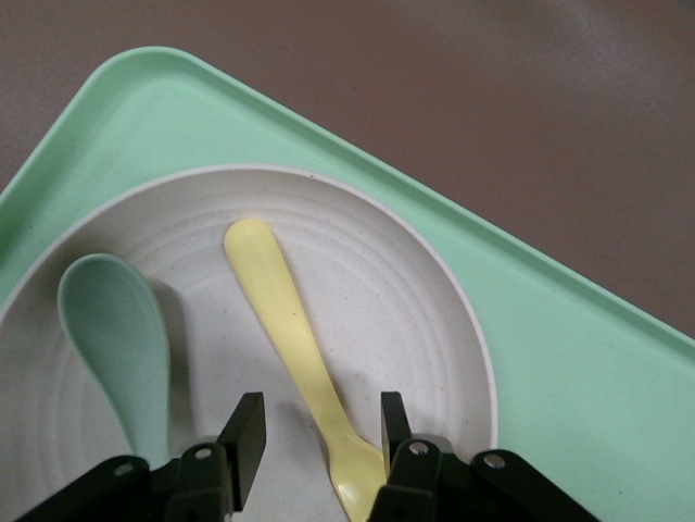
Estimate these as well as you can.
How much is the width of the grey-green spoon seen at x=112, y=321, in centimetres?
3.2
